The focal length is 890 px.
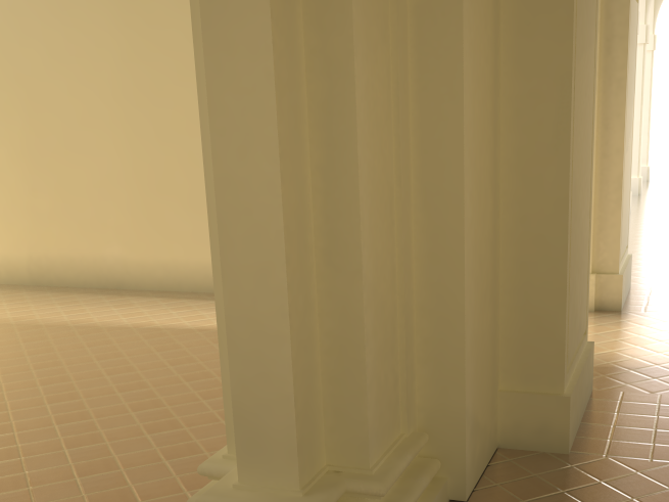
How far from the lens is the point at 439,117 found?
5031 mm

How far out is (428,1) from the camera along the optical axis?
195 inches

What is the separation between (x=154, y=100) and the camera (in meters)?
12.0

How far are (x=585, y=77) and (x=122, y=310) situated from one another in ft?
22.8

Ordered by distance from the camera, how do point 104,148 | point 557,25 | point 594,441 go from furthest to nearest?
point 104,148 → point 594,441 → point 557,25

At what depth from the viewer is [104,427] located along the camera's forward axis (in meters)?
7.03

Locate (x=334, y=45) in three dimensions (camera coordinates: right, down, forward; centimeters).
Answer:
(0, -96, 439)

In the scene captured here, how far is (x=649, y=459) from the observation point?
5.85 meters

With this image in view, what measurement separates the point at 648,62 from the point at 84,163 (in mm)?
17962

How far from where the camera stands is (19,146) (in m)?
12.9

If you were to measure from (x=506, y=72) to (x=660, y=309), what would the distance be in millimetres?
5366

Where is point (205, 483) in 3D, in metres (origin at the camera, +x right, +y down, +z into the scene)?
(-0.85, 1.53, 5.85)

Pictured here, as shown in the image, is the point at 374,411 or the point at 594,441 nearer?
the point at 374,411

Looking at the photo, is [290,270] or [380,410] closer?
[290,270]

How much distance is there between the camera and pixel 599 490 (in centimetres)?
541

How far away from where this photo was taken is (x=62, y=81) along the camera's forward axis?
12491mm

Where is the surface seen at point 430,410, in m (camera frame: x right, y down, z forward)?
(0.58, 0.96, 5.33)

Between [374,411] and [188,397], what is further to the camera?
[188,397]

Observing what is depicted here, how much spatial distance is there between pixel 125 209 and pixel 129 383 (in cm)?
473

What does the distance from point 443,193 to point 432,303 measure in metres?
0.64

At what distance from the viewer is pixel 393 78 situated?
4883mm

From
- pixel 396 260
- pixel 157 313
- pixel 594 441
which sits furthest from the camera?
pixel 157 313

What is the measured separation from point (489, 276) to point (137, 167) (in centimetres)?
758
